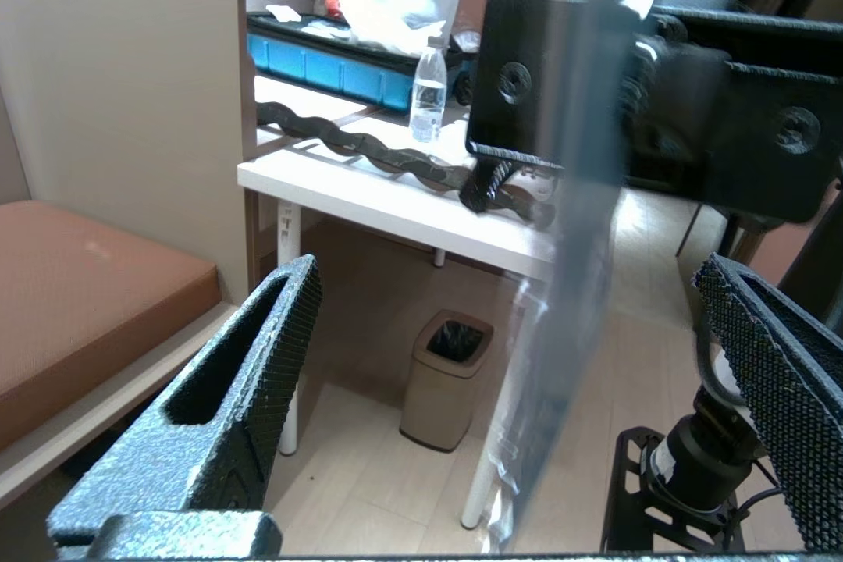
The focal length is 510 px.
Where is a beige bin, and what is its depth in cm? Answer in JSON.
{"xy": [446, 379], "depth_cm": 117.3}
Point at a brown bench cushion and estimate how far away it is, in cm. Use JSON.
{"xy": [69, 289], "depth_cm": 77.1}
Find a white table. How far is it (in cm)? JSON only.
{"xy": [406, 203], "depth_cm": 80.0}
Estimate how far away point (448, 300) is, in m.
1.873
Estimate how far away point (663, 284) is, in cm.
232.3
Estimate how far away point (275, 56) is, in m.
1.179
